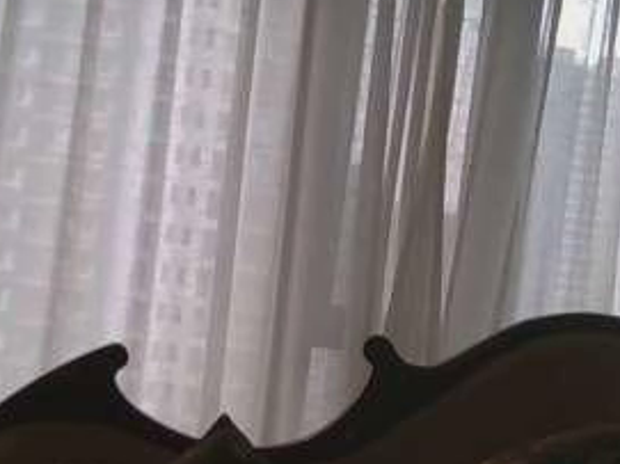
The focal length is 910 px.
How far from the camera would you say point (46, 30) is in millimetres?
2345

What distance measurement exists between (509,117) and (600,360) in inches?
36.71

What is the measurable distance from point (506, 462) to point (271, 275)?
0.934m

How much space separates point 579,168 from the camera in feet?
8.731

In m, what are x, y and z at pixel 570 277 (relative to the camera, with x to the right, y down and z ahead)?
(0.763, 0.134, 2.642)

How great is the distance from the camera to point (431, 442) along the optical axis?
1.837 meters

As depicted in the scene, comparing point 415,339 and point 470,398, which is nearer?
point 470,398

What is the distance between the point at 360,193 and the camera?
249.9 cm

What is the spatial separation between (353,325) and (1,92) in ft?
3.647

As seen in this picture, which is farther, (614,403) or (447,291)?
(447,291)

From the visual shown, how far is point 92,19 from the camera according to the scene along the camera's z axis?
2369mm

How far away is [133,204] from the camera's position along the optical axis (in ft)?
7.784

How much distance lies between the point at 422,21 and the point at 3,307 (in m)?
1.373

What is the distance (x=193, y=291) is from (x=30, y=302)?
16.58 inches

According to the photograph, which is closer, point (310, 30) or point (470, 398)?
point (470, 398)

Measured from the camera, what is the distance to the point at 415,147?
99.86 inches

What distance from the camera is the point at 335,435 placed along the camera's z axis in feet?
6.090

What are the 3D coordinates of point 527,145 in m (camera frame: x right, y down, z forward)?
(0.626, -0.250, 2.629)

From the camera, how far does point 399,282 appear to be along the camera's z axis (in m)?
2.511

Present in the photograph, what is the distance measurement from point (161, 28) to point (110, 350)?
3.249 feet

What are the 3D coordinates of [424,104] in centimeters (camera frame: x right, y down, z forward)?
(31.8, -35.6, 254.6)
